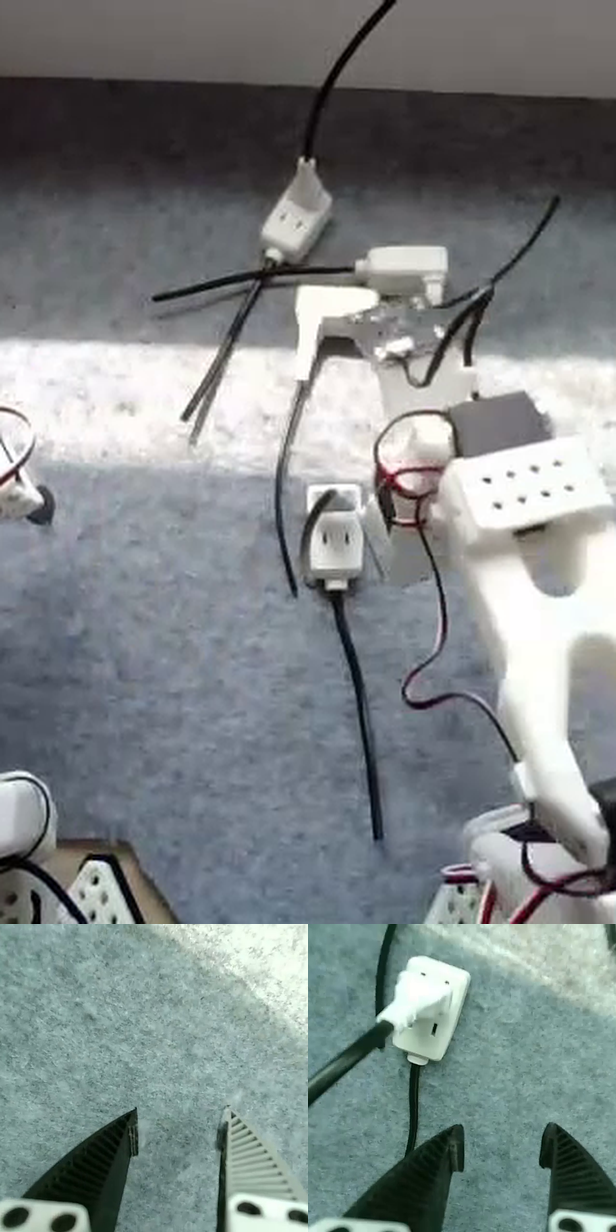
Question: How far is the white plug at (420, 995) from where the picture was taken? Answer in millimetres. Roughly is fine.
Answer: around 128 mm

Question: The socket at (435, 1020) and point (591, 1150): which of them is farther from the lens?
Answer: point (591, 1150)

Question: Range to point (605, 958)? Answer in millimetres. Roughly is fine.
Answer: around 150 mm

